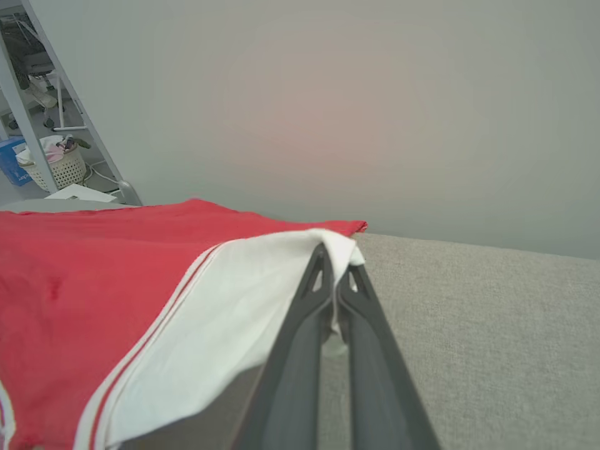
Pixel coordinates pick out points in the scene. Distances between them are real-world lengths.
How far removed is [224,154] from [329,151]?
0.230 meters

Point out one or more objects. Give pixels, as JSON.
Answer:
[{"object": "basket", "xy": [56, 166]}]

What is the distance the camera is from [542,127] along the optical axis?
37.0 centimetres

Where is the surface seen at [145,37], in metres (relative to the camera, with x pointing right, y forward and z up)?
(-0.263, 0.534, 0.320)

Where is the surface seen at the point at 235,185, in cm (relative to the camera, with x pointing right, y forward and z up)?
(-13.8, 67.3, 8.5)

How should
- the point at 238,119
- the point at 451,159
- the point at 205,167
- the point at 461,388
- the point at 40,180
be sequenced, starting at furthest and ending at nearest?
the point at 40,180
the point at 205,167
the point at 238,119
the point at 451,159
the point at 461,388

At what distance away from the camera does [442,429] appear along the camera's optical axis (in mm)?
188

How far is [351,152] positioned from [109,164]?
65.5cm

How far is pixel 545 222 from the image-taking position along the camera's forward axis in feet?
1.451

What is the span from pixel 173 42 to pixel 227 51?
0.342ft

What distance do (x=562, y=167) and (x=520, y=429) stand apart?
1.206 ft

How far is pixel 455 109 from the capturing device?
0.401 m

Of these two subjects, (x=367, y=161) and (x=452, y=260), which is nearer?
(x=452, y=260)

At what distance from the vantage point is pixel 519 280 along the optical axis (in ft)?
0.922

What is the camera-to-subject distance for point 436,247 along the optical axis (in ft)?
1.115

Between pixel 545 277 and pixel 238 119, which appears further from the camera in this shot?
pixel 238 119

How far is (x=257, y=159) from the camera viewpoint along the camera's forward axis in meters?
0.602

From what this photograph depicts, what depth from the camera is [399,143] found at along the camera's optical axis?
46.4 cm
